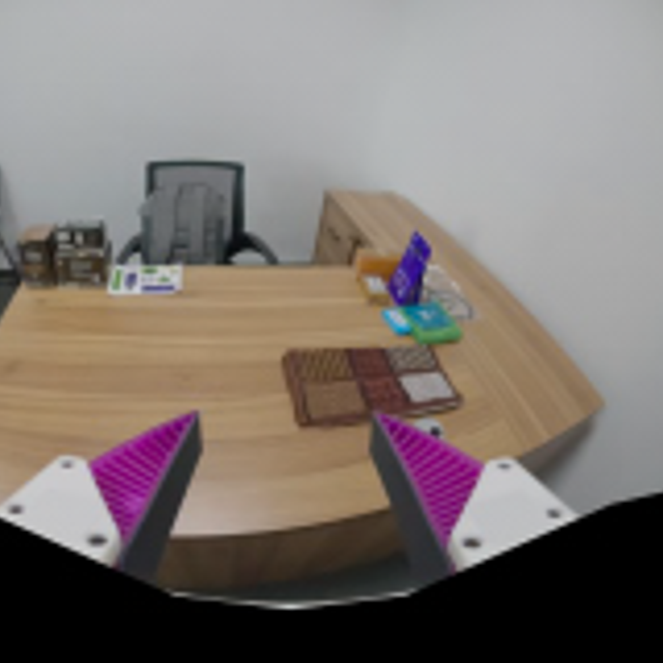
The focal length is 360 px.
Relative to the camera, the grey office chair at (238, 188) sits at a depth of 137.6 centimetres.
Relative to the camera, the folded brown patterned towel at (354, 387) sits at a depth of 70.5 centimetres.
Relative to the camera, the teal cloth at (437, 325) sits at a depth of 92.1 centimetres.
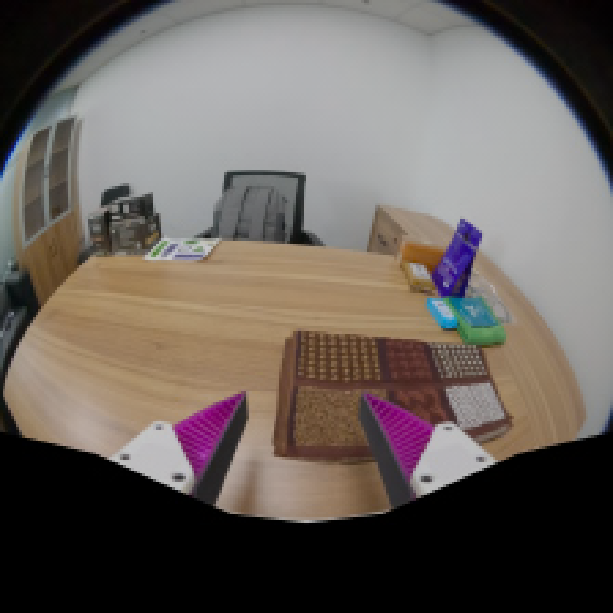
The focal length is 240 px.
Relative to the camera, the light wooden counter at (165, 343) sits at a depth of 32.6 centimetres.
Relative to the camera, the papers at (181, 250) sits at a depth of 57.4 centimetres.
Relative to the camera, the spot at (272, 212) sits at a depth of 100.3 centimetres.
